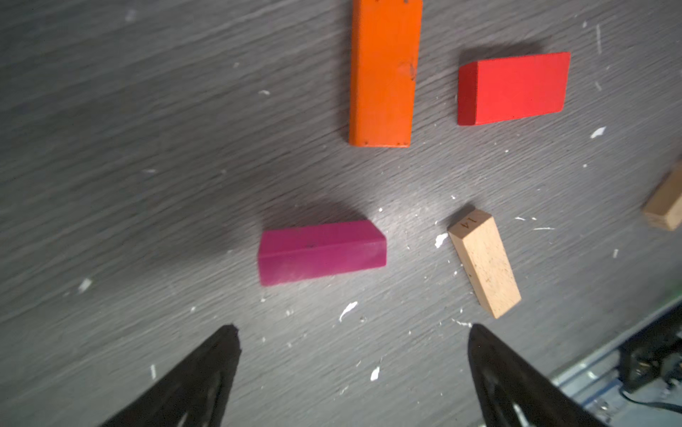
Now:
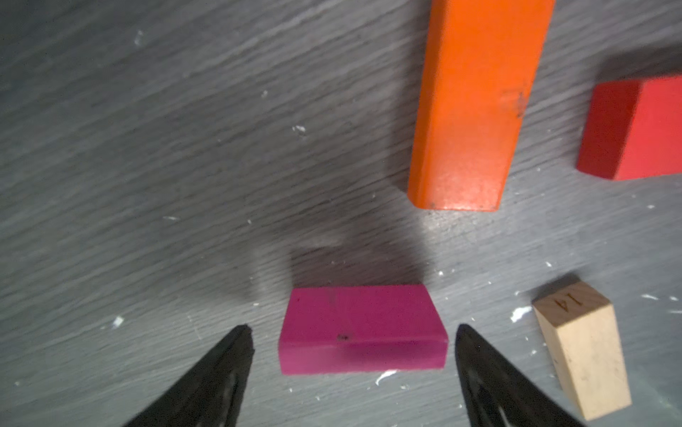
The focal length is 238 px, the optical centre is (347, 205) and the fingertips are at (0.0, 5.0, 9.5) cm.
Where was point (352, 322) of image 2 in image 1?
[315, 238]
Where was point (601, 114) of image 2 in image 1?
[463, 84]
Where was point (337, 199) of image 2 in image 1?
[297, 149]
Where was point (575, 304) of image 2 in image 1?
[472, 222]
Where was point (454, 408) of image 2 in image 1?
[405, 335]
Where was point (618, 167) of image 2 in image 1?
[476, 115]
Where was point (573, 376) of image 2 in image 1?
[480, 279]
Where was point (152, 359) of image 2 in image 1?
[120, 325]
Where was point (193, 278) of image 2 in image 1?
[169, 229]
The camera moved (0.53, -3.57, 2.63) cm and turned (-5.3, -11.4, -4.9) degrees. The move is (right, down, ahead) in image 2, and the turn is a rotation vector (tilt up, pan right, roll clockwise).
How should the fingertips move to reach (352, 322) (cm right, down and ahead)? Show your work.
Same point in image 1: (315, 238)
Lens distortion: small
Corrected for the turn = (315, 238) rotated by (5.3, 11.4, 4.9) degrees = (361, 215)
Parallax in y = 215 − 322 = -107 px
Pixels from centre = 215 − 205 = 10 px
Depth = (focal length × move down − pixels from centre × move ahead) / parallax = (238 × (-3.57) − 10 × 2.63) / (-107) = (-849.66 − 26.3) / (-107) = -875.96 / (-107) = 8.2 cm
Right of the camera ≈ 0.2 cm
Down from the camera ≈ 3.8 cm
From the fingertips = (right, down, depth) − fingertips = (0.2, 3.8, 8.2) − (0.0, 5.0, 9.5) = (0.2, -1.2, -1.3) cm
Would closing now pinch that exact spot? maybe
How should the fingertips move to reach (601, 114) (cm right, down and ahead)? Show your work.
Same point in image 1: (463, 84)
Lens distortion: small, but non-square pixels can throw off triangulation
Estimated depth ≈ 8.0 cm
Right of the camera = (x − centre x) × depth / focal length = (601 − 347) × 8.0 / 238 = 8.5 cm
Down from the camera = (y − centre y) × depth / focal length = (114 − 205) × 8.0 / 238 = -3.1 cm
From the fingertips = (right, down, depth) − fingertips = (8.5, -3.1, 8.0) − (0.0, 5.0, 9.5) = (8.5, -8.1, -1.5) cm
Would closing now pinch that exact spot? no
